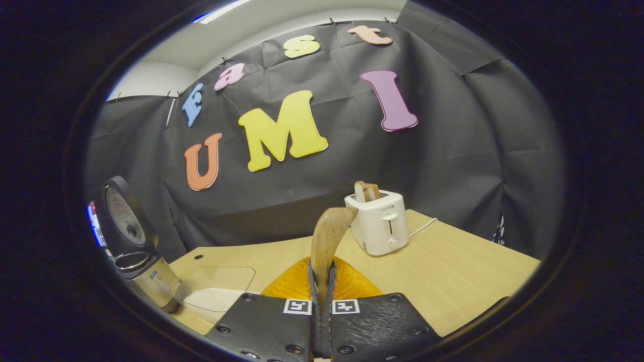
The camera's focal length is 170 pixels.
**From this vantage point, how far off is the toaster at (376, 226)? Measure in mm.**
Close to 369 millimetres.

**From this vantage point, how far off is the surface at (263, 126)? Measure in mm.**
Close to 615 millimetres.

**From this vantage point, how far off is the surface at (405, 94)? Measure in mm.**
Close to 465 millimetres.

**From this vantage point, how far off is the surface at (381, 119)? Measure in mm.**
Close to 516 millimetres.

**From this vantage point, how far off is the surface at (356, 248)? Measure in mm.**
Close to 466 millimetres.

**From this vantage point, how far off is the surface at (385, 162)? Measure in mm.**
Close to 563 millimetres.

